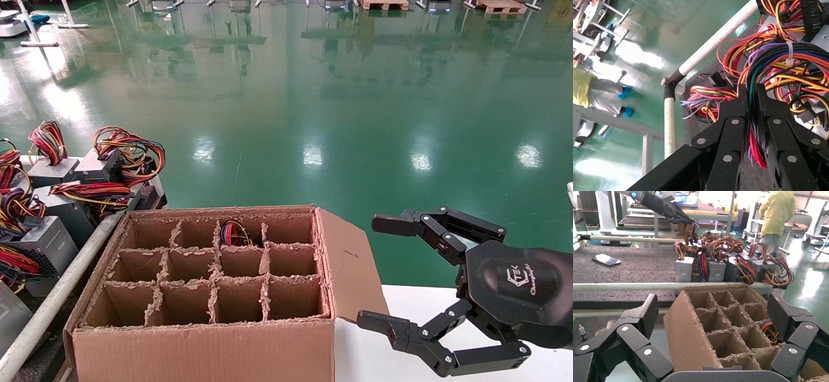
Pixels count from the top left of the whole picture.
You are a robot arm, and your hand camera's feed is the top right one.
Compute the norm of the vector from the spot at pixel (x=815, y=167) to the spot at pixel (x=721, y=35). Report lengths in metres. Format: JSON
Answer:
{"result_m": 0.529}
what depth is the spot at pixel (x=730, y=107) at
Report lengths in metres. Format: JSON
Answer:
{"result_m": 0.138}
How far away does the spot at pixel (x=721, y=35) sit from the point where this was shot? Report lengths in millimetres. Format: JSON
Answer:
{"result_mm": 593}
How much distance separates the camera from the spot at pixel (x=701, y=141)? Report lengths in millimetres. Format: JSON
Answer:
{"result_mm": 109}
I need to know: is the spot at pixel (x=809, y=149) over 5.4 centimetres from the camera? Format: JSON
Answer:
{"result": true}
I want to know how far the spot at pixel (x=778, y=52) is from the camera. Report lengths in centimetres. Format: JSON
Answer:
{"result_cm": 16.3}
